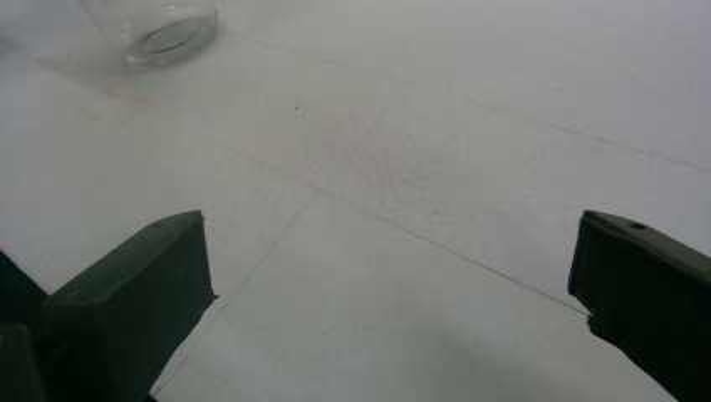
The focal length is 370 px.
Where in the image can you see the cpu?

I'd need a view that shows the cpu, and this one doesn't.

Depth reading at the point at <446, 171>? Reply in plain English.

The camera sees the point at <446, 171> at a depth of 7.2 in.

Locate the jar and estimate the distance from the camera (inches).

<158, 29>, 12.0 in

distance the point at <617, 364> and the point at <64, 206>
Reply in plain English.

The actual distance between the point at <617, 364> and the point at <64, 206> is close to 10.6 in.

